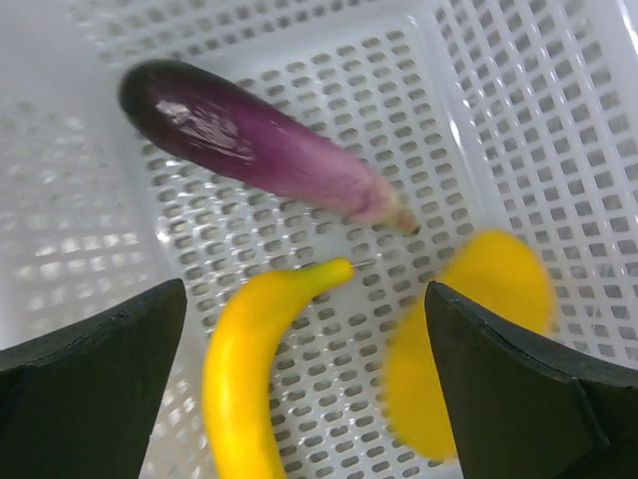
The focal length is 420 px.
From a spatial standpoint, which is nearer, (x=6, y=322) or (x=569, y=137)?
(x=6, y=322)

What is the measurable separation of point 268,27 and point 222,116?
0.058 metres

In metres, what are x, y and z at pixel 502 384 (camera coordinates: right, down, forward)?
(0.038, 0.030, 0.088)

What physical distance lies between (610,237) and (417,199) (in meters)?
0.099

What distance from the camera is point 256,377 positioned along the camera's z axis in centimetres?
21.4

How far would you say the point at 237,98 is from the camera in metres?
0.202

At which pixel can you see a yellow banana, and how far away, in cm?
(247, 384), 21.2 cm

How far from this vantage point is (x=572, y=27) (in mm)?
174

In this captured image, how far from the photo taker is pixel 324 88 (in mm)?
247

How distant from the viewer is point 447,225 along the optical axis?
252mm

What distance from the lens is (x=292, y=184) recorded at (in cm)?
21.4

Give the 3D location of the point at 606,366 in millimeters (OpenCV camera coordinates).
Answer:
(54, 24, 78)

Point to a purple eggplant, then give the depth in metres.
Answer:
(257, 145), 0.203 metres

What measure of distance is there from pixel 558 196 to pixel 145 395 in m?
0.198

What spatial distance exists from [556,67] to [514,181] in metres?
0.063

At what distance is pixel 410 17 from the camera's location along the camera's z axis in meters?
0.245

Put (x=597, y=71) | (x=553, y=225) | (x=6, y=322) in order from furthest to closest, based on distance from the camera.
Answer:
(x=553, y=225) → (x=597, y=71) → (x=6, y=322)

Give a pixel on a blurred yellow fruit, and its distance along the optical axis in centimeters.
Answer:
(501, 281), 23.0 centimeters

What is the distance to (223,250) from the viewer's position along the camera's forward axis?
9.54 inches

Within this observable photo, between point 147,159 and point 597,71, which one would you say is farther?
point 147,159
